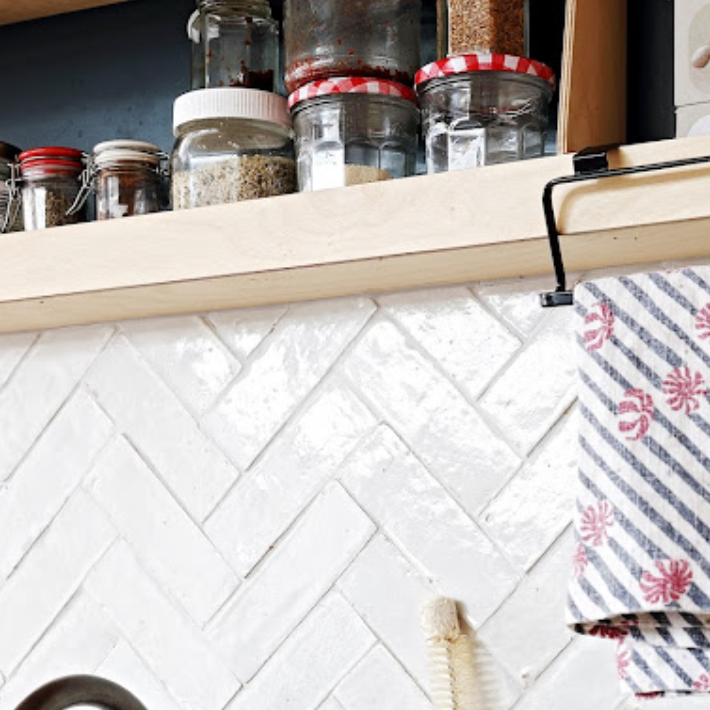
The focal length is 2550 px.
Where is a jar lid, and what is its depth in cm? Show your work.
Location: (484, 66)
Endpoints: (419, 72), (550, 68)
Apparent span = √((550 - 419)² + (72 - 68)²) = 131 px
Real span ≈ 9.2 cm
Distance from the camera = focal length · real span / apparent span = 2550 · 9.2 / 131 = 179.1 cm
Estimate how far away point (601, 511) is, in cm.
173.6
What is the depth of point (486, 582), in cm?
193.4
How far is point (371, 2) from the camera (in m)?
1.858
